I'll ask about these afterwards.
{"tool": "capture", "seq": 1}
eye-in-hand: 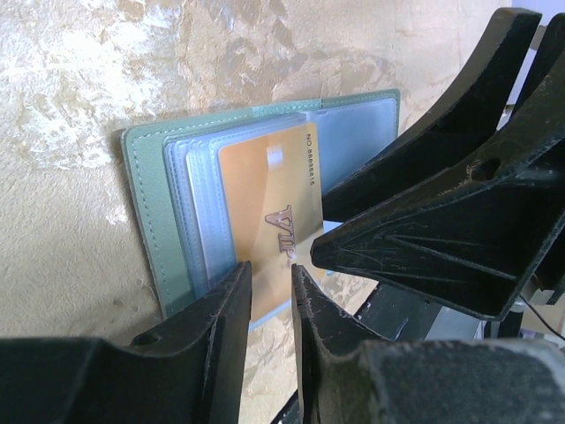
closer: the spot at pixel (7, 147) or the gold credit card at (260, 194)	spot at pixel (7, 147)
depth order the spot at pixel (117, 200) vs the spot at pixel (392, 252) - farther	spot at pixel (392, 252)
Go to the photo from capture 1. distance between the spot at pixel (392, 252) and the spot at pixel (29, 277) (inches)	5
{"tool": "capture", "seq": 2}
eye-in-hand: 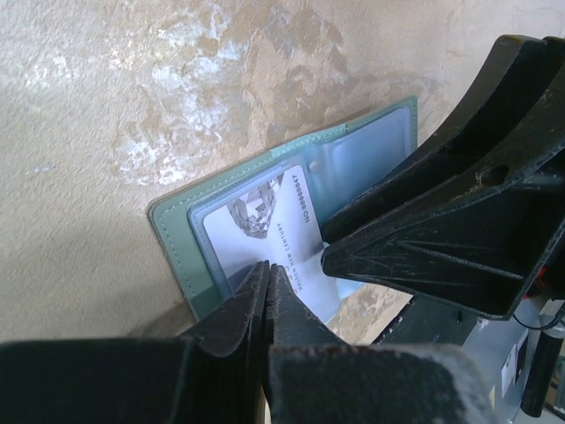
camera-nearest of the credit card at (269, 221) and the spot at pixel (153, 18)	spot at pixel (153, 18)
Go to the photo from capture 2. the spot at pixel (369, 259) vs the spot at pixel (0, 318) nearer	spot at pixel (0, 318)
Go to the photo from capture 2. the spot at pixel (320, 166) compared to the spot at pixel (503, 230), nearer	spot at pixel (503, 230)
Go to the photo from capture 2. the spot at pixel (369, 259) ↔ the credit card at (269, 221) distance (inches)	2
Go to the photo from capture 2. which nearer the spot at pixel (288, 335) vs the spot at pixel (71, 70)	spot at pixel (288, 335)
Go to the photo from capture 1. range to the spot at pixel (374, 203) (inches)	7
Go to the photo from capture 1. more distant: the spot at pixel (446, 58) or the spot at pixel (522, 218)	spot at pixel (446, 58)
